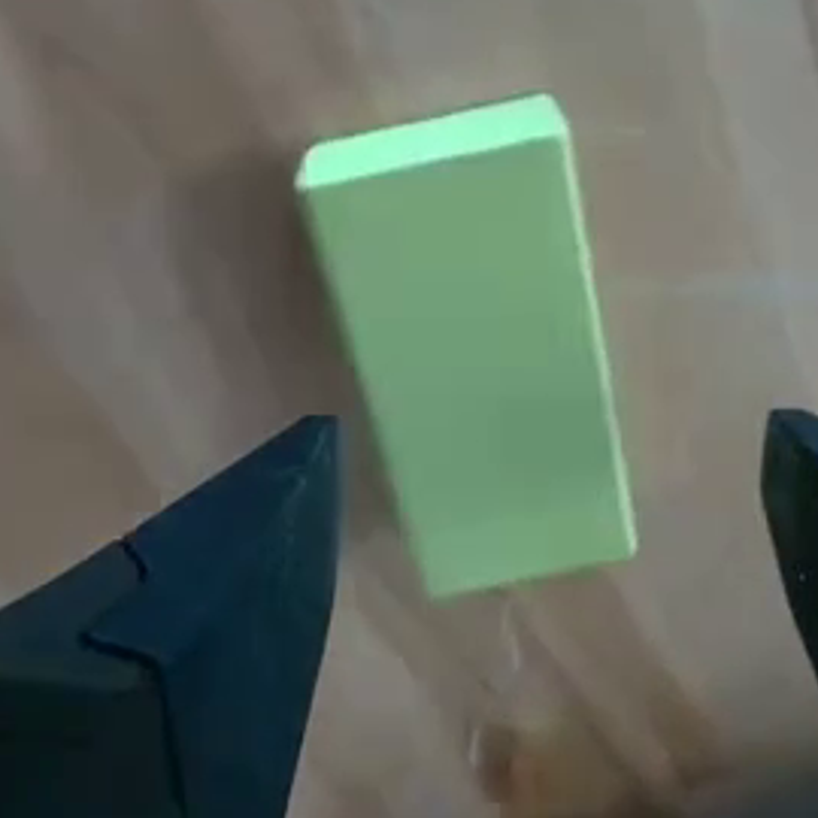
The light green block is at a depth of 4in.
